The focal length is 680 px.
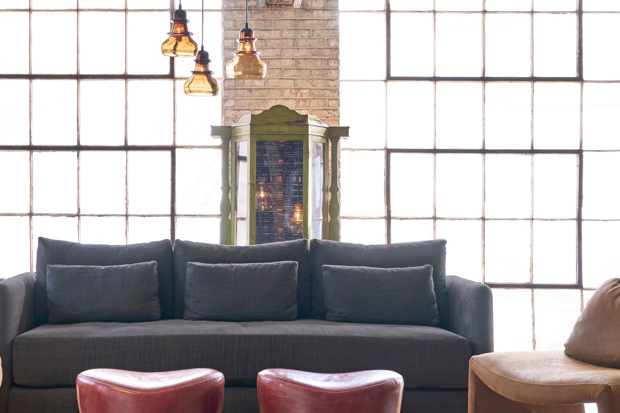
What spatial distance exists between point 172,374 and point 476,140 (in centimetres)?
384

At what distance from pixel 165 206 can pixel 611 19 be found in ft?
13.3

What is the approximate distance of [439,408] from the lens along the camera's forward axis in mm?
3501

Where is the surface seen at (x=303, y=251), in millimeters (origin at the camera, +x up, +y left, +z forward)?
(-282, 42, 4224)

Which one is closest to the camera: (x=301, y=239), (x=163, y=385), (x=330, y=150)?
(x=163, y=385)

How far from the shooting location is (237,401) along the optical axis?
11.3 feet

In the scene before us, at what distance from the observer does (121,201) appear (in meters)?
5.70

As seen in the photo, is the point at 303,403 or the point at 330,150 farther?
the point at 330,150

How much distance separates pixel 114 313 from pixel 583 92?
14.2 ft

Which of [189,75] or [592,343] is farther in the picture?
[189,75]

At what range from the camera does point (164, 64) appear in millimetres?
5776

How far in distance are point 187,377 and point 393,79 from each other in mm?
3771

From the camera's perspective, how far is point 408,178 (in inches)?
232

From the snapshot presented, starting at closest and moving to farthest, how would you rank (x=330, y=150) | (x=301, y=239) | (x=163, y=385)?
1. (x=163, y=385)
2. (x=301, y=239)
3. (x=330, y=150)

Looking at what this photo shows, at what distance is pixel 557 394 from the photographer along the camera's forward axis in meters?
2.71

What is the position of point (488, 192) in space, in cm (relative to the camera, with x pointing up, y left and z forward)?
(11, -149, 592)

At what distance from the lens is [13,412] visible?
3330mm

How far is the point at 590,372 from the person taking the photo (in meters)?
2.80

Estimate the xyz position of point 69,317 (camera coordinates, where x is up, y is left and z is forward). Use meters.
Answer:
(-0.63, 1.38, 3.80)

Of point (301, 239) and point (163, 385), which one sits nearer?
point (163, 385)

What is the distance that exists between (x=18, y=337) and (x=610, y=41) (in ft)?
17.2

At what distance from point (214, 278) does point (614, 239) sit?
373cm

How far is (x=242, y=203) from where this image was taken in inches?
200
